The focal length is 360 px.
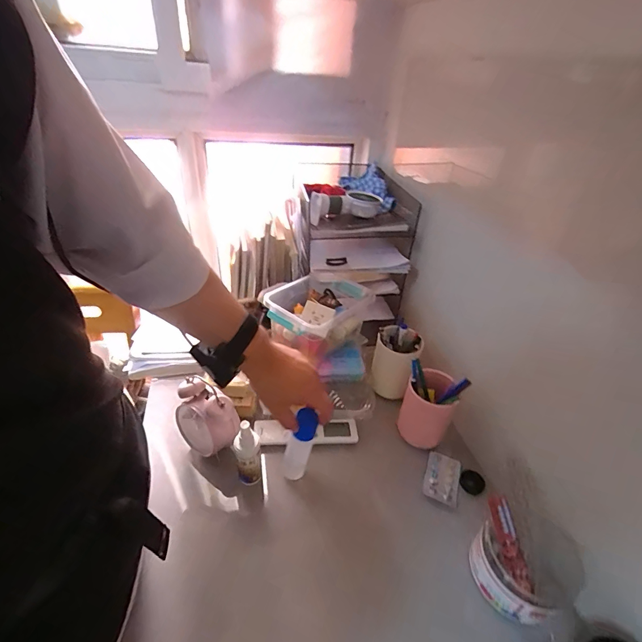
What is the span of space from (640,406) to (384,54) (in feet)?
3.036

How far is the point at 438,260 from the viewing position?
0.790 m

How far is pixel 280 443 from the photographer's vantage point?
647 millimetres

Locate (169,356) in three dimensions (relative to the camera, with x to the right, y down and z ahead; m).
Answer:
(-0.335, 0.078, 0.784)

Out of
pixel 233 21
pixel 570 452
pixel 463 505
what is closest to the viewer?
pixel 463 505

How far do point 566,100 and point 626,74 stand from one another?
10.4cm

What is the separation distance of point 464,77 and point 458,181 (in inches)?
12.49

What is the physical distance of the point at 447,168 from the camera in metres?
0.977

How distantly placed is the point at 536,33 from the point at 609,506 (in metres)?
0.913

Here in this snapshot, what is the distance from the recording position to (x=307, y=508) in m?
0.574

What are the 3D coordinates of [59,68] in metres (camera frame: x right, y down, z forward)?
(-0.186, -0.180, 0.253)

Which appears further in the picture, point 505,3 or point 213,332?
point 505,3

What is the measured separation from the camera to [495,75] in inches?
25.31

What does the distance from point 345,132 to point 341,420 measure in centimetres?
69.1

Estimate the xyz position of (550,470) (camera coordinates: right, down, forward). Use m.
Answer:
(0.516, 0.335, 0.796)

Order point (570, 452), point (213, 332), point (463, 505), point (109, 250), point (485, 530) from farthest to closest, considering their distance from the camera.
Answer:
point (570, 452), point (463, 505), point (485, 530), point (213, 332), point (109, 250)

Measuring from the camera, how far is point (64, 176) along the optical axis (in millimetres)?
300

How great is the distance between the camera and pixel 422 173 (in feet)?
3.301

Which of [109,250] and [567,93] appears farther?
[567,93]

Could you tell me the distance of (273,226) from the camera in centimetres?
77.3

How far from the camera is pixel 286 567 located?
0.513 metres

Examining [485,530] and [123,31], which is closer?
[485,530]

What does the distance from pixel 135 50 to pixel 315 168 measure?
1.421ft
